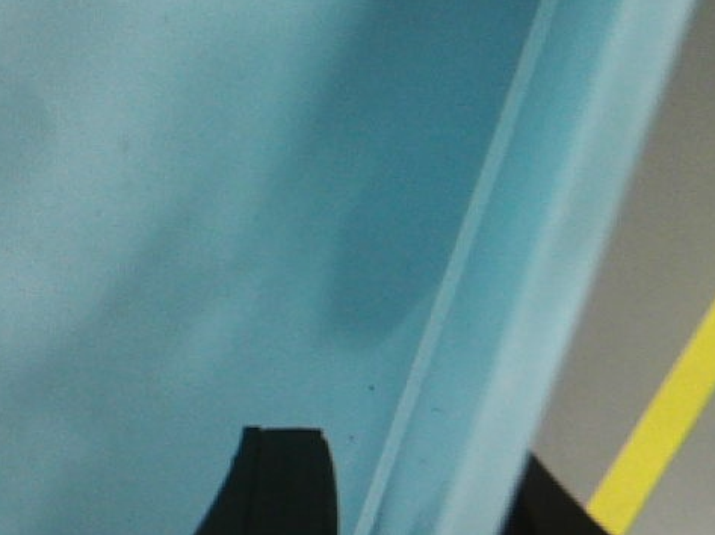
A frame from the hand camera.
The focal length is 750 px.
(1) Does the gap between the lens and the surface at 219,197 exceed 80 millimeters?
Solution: Yep.
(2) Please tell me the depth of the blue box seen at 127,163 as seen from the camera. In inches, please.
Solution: It's roughly 6.1 inches from the lens.
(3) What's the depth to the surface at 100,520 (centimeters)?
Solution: Depth: 17.0 centimeters.
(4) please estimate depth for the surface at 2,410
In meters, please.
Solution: About 0.159 meters.
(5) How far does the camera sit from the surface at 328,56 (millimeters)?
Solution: About 152 millimeters.
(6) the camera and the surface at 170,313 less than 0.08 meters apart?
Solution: Nope.
